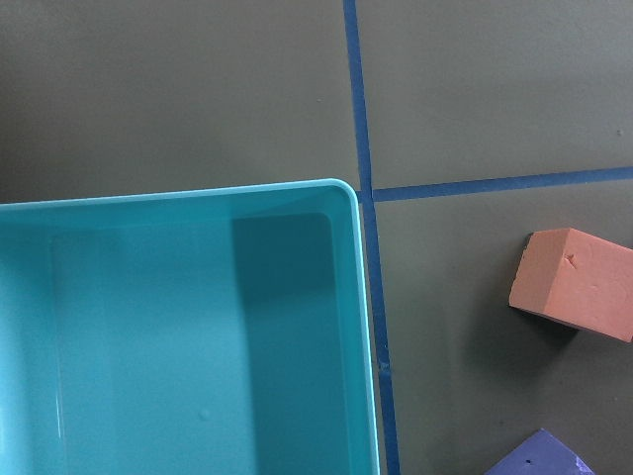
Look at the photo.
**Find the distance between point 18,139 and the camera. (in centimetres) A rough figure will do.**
36 cm.

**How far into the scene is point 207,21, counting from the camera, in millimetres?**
365 mm.

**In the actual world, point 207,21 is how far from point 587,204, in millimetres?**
337 mm.

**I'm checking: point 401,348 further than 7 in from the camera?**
Yes.

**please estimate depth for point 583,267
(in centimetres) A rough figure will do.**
31 cm.

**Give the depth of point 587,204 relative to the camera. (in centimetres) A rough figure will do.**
37 cm.

